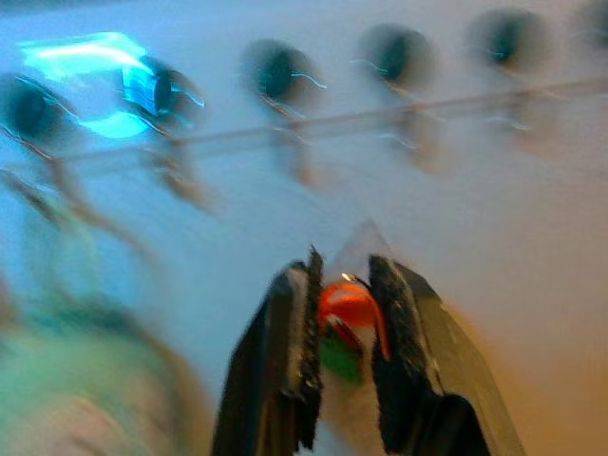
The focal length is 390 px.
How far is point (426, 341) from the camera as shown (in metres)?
0.077

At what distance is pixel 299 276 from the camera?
0.311ft

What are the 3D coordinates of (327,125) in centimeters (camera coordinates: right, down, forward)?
(1.0, -4.5, 17.5)

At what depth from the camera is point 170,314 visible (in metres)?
0.169

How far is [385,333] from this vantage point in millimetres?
85

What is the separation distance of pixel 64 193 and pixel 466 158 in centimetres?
18.3

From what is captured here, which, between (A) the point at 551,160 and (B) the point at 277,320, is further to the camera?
(A) the point at 551,160

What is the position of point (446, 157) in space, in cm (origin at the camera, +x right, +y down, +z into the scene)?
(6.7, -3.1, 18.1)

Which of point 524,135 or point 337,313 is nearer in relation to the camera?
point 337,313

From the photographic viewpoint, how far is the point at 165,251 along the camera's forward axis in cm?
17.1

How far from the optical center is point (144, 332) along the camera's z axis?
166 mm

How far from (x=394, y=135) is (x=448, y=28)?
0.180ft

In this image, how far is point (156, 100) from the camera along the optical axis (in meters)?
0.167

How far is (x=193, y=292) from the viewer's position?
17.2 cm

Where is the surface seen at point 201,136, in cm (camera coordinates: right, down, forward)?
(-4.5, -3.9, 17.0)

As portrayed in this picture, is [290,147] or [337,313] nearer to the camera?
[337,313]

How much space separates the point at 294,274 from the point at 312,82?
0.109m

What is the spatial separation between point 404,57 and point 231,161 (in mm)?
92

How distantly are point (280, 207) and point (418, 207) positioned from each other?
2.56 inches

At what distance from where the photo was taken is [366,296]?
100 mm

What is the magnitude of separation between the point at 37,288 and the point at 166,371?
2.56 inches
